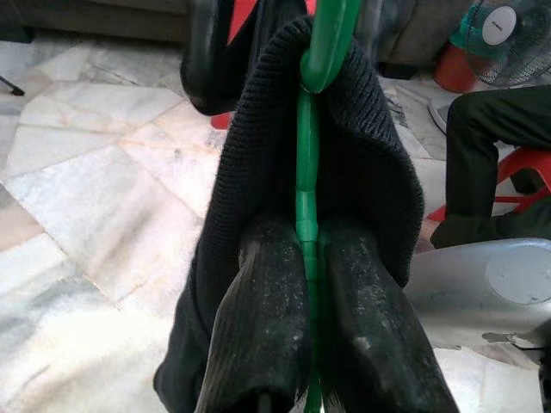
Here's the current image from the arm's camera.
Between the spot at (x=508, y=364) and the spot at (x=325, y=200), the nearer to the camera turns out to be the spot at (x=325, y=200).
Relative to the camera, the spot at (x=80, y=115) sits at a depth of 1182mm.
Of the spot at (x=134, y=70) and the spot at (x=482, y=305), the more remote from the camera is the spot at (x=134, y=70).
